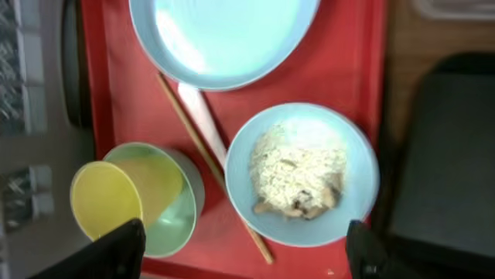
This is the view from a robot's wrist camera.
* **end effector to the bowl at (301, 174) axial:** 13.0 centimeters
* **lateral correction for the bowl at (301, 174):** Right by 5.2 centimeters
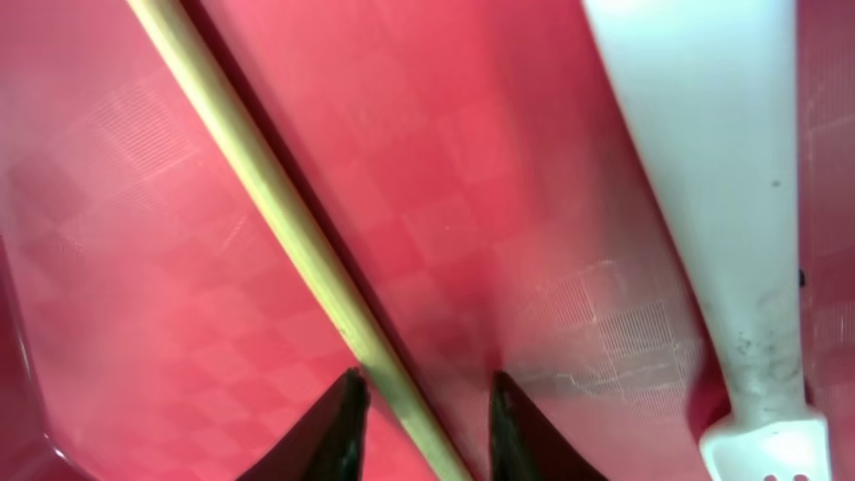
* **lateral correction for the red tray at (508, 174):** Right by 1.4 centimeters
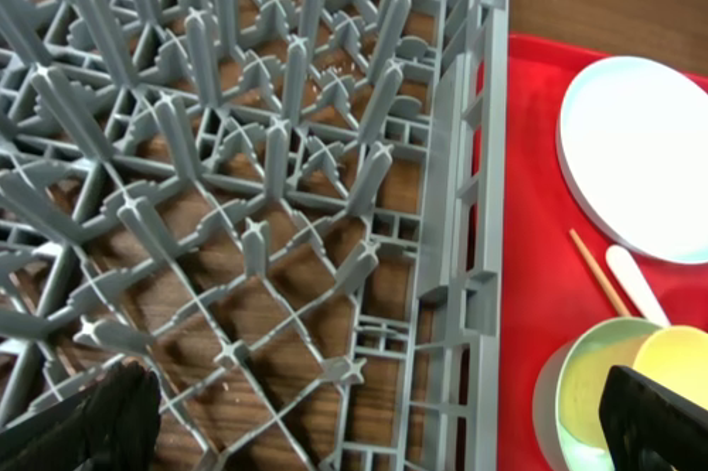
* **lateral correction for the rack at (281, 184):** Left by 5.9 centimeters
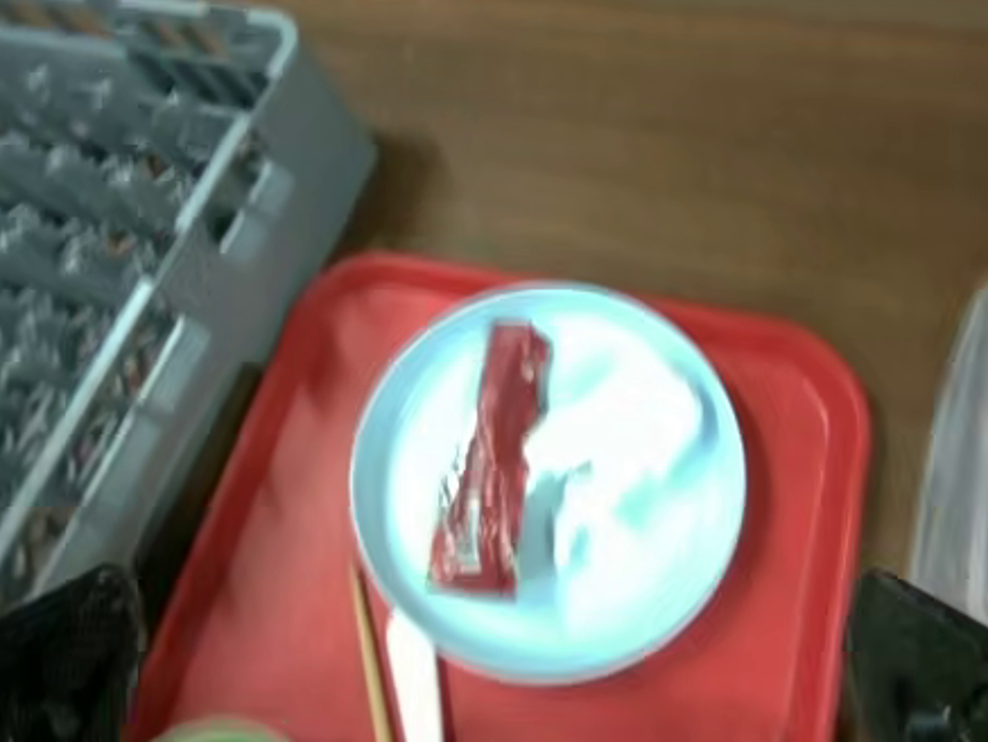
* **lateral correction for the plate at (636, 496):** Right by 6.5 centimeters
